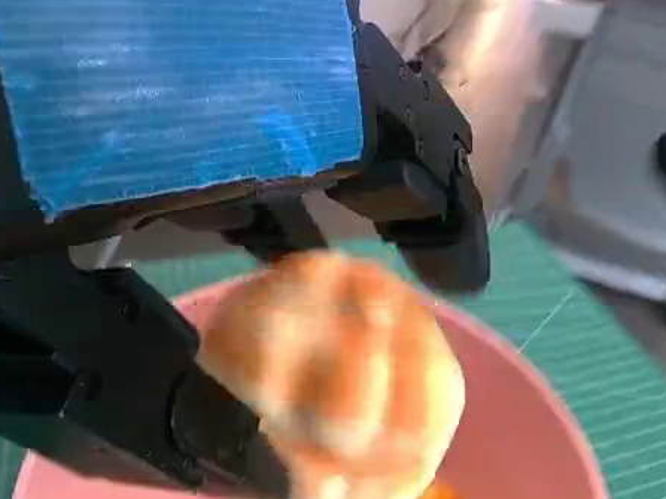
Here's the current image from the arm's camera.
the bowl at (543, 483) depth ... 9.2 in
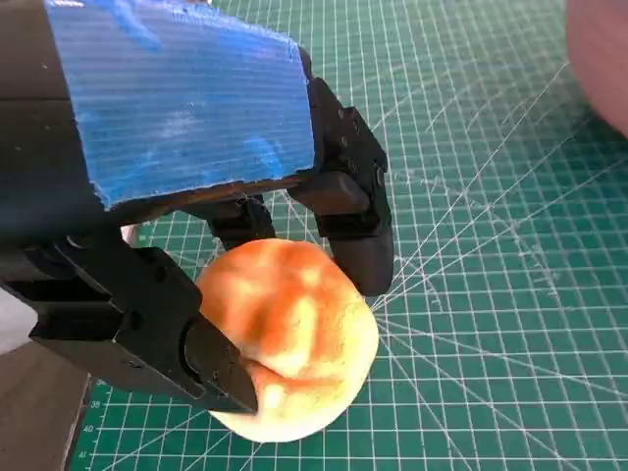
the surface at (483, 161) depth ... 8.6 in
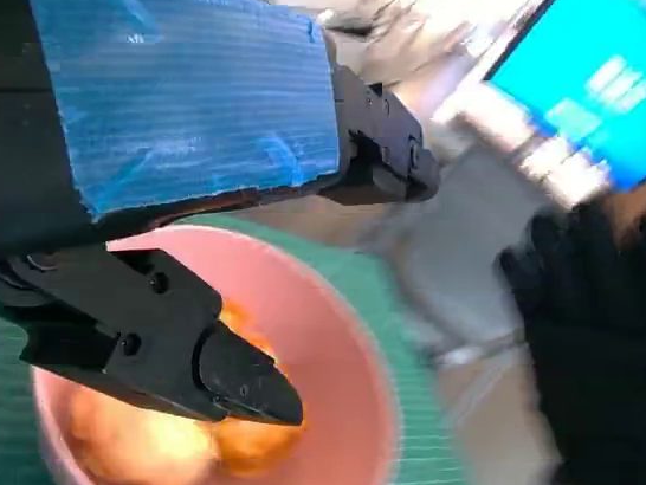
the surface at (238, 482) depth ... 10.5 in
